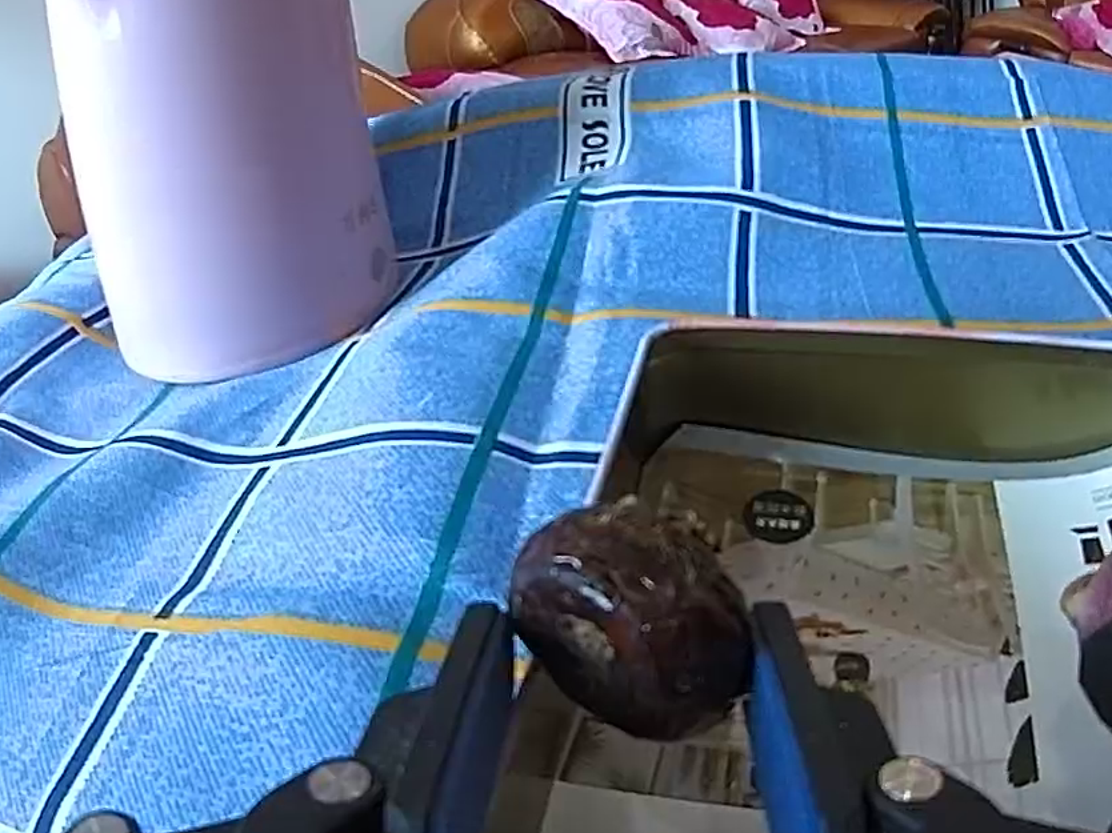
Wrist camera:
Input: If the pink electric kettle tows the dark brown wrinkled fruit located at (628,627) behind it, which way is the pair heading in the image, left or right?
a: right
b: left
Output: b
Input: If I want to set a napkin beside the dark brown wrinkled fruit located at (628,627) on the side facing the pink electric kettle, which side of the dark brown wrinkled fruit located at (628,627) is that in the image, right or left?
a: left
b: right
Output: a
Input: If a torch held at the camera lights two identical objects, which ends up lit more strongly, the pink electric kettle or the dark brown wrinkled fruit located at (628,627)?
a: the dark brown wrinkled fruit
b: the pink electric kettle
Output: a
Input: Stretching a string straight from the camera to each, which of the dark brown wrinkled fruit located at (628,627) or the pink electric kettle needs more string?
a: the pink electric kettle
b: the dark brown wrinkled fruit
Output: a
